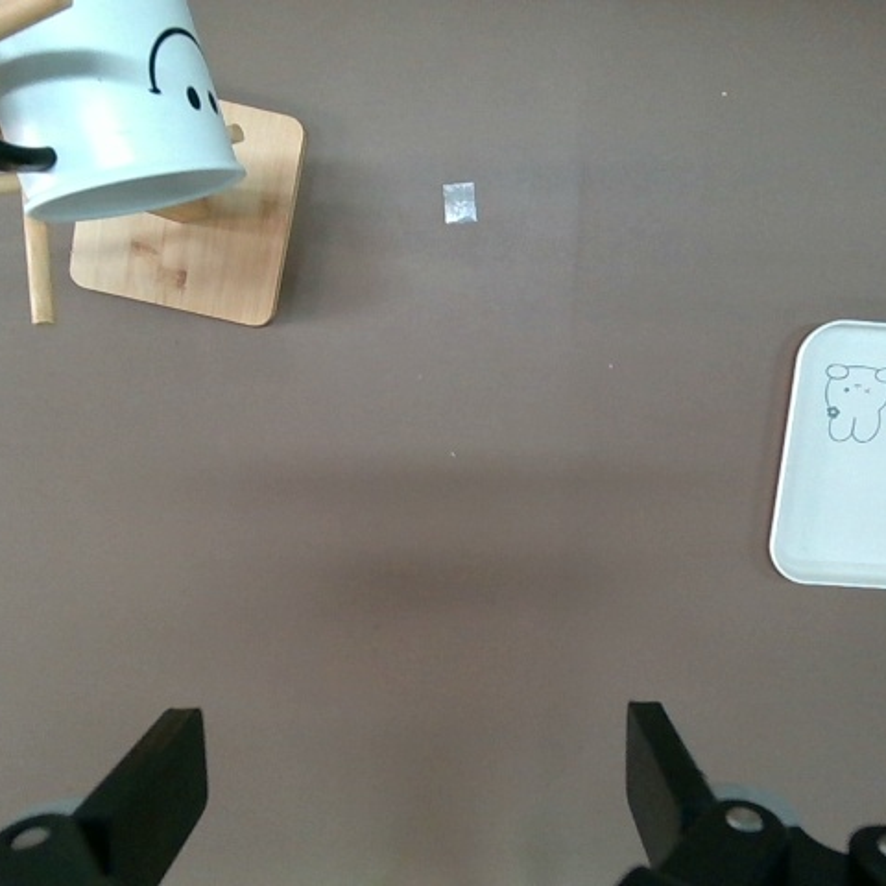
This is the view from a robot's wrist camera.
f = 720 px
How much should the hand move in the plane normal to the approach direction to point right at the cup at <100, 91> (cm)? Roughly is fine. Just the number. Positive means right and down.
-13, -19
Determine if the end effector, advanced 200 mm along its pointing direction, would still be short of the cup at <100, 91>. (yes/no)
no
